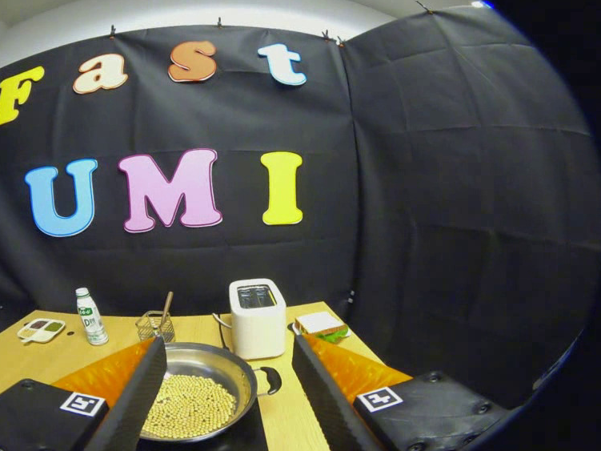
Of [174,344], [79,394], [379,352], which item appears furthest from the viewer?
[379,352]

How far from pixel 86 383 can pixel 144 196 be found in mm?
879

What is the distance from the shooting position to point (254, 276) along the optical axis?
978 mm

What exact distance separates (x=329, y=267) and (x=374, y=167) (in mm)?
527

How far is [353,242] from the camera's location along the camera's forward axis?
1.140 m

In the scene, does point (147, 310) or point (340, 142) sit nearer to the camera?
point (147, 310)

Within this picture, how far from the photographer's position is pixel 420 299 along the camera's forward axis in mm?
896

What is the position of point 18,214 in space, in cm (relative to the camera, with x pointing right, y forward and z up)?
(-107.1, 53.3, 5.7)

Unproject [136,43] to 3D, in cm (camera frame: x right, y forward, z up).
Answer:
(-61.3, 66.6, 91.9)

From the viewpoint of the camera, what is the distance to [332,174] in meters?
1.074

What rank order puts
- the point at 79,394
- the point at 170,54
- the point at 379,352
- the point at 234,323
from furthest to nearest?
the point at 379,352 > the point at 170,54 > the point at 234,323 > the point at 79,394

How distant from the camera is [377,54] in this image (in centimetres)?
95.1

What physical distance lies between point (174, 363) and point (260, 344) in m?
0.203

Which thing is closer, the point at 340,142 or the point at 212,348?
the point at 212,348

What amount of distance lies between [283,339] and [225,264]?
46.9 centimetres

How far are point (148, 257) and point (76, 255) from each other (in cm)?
30.5

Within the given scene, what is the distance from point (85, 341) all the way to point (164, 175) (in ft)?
2.320

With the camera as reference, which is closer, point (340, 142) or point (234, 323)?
point (234, 323)

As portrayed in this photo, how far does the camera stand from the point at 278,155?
3.178 ft

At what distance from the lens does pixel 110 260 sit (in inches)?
29.48

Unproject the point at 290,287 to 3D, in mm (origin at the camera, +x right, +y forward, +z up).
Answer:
(-32, 1046, -293)

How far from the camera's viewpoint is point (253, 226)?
95.3 centimetres

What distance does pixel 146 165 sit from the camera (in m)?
0.769
